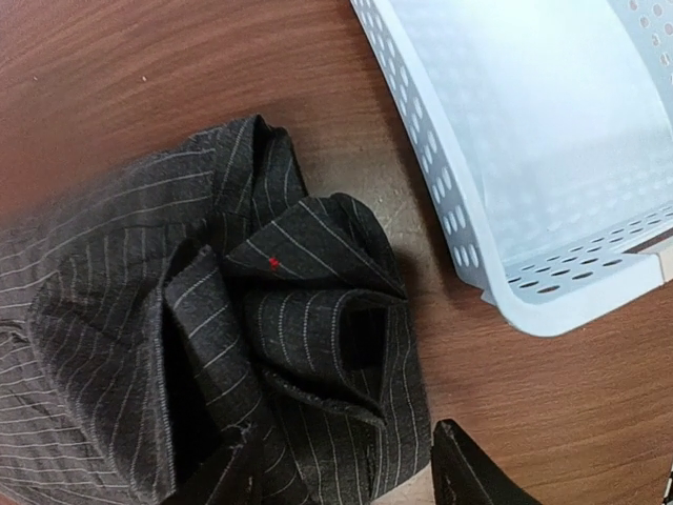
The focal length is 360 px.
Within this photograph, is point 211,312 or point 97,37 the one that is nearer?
point 211,312

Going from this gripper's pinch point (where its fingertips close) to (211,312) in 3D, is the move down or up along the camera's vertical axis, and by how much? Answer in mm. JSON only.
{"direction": "up", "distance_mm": 31}

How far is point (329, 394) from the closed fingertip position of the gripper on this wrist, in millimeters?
41

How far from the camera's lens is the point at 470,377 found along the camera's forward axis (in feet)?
0.573

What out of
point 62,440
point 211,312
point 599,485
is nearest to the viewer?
point 211,312

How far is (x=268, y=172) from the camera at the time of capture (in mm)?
168

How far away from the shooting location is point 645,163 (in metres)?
0.165

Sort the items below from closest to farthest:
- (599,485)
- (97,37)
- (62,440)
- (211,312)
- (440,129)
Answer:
(440,129)
(211,312)
(599,485)
(62,440)
(97,37)

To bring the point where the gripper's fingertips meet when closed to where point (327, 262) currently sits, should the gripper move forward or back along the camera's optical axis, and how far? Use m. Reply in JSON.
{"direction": "forward", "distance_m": 0.047}

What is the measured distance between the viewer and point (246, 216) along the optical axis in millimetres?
169

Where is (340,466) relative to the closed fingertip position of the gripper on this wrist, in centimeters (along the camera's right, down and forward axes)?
(-0.2, 5.9, 7.2)

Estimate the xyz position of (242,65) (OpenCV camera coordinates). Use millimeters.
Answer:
(-61, -113, 193)

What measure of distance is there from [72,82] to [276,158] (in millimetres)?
210

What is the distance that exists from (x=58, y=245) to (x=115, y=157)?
0.071 m

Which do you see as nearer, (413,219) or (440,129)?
(440,129)

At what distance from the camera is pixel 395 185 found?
7.16 inches

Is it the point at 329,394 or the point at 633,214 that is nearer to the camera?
the point at 329,394

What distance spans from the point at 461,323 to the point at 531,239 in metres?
0.058

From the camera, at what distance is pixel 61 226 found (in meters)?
0.165

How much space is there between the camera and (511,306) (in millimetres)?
91

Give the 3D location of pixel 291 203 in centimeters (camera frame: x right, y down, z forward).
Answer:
(-2.3, -2.1, 16.1)

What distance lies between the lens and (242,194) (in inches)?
6.55

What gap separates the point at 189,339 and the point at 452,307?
0.415 ft

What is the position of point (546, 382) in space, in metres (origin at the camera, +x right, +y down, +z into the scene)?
(0.116, 0.075, 0.170)

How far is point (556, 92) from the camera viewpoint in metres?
0.172

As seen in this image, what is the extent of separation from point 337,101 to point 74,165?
194 millimetres

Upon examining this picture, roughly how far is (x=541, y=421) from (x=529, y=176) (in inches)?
5.53
